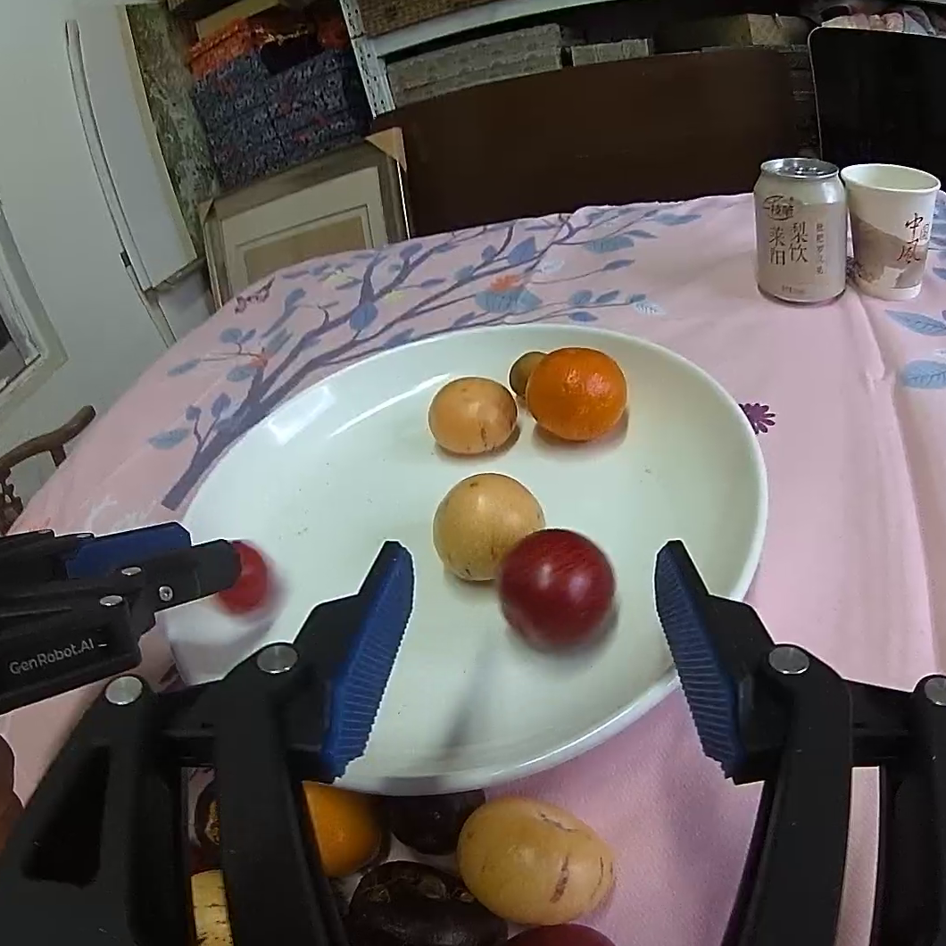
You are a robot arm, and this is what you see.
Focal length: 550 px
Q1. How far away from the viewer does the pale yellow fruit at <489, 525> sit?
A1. 0.19 m

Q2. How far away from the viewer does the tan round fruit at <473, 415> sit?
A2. 0.26 m

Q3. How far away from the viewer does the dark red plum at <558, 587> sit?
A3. 0.16 m

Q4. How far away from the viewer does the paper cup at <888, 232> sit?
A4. 0.29 m

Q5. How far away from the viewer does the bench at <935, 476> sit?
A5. 0.20 m

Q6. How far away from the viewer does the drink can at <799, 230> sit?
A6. 0.31 m

